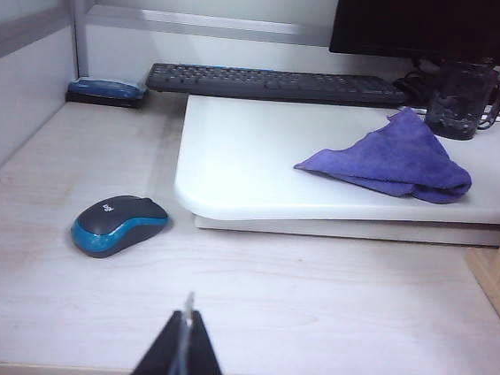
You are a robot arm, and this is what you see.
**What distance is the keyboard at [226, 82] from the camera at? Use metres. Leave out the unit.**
0.678

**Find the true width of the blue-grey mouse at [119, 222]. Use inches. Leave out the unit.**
2.0

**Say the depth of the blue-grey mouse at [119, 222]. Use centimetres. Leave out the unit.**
37.1

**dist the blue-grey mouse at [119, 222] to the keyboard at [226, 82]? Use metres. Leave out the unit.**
0.375

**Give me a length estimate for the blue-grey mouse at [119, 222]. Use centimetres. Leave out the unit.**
8.5

